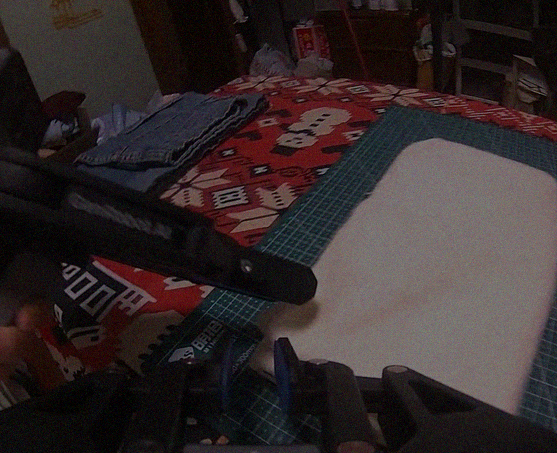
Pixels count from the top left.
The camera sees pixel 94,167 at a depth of 42.8 cm.
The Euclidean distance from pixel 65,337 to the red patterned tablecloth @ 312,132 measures 34.8 cm.
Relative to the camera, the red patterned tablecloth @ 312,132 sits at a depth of 43.0 cm.
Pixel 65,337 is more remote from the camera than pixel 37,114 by 8.7 cm.
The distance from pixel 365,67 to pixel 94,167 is 158.0 cm.
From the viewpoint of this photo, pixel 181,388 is 7.6 cm away.
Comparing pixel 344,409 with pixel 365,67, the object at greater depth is pixel 365,67.
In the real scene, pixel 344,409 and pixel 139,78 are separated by 184.4 cm, point to point.
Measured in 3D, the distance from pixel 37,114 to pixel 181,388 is 16.3 cm.
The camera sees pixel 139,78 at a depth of 158.7 cm.
